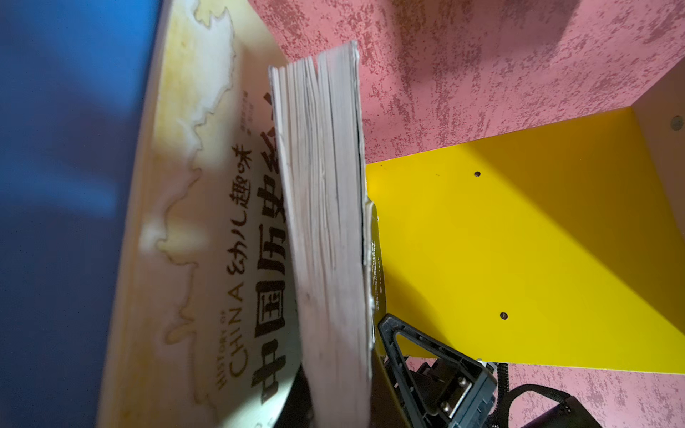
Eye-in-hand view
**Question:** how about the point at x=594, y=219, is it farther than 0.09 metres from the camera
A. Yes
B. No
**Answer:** A

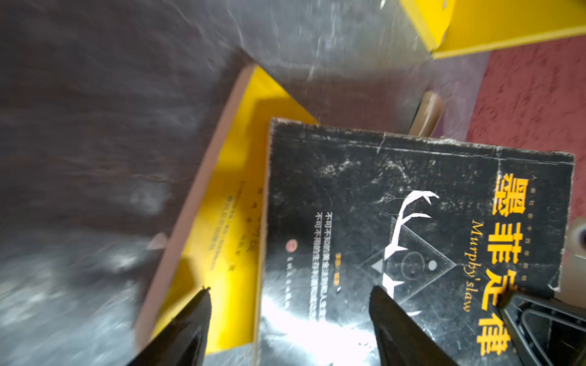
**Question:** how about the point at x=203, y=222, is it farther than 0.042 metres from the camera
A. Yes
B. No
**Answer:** A

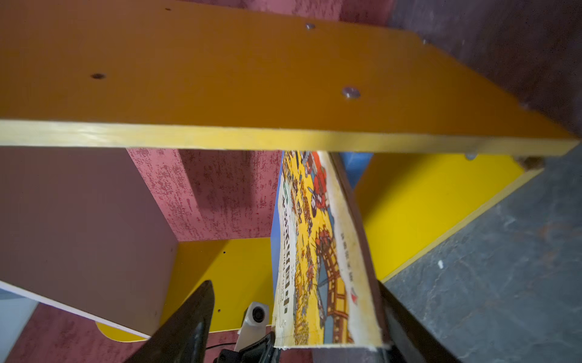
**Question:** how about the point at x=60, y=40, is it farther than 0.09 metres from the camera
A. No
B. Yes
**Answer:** B

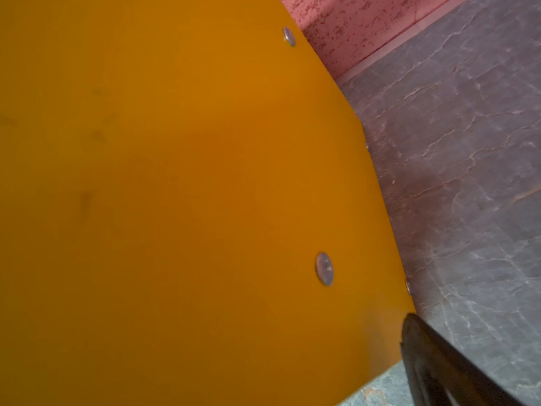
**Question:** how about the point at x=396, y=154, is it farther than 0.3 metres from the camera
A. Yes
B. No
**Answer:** B

